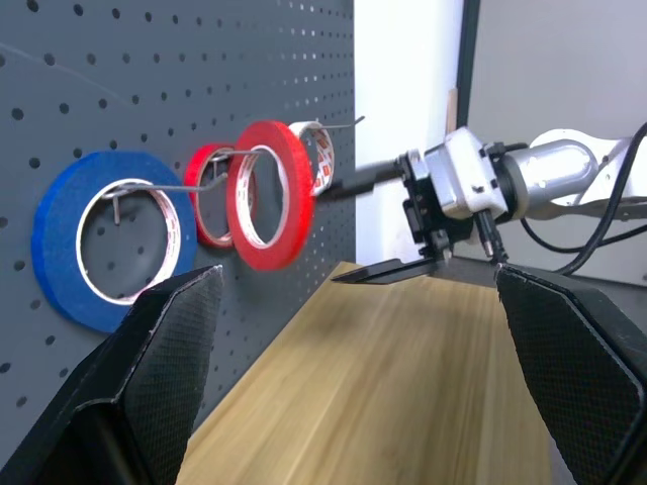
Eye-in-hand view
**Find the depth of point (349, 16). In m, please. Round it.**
0.52 m

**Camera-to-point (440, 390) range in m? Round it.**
0.38 m

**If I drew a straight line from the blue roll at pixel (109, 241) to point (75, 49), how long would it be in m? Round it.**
0.11 m

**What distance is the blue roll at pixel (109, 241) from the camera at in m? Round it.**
0.24 m

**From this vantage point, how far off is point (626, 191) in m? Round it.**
0.30 m

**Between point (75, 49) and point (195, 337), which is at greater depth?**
point (75, 49)

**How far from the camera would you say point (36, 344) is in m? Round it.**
0.21 m

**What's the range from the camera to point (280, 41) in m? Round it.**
0.39 m

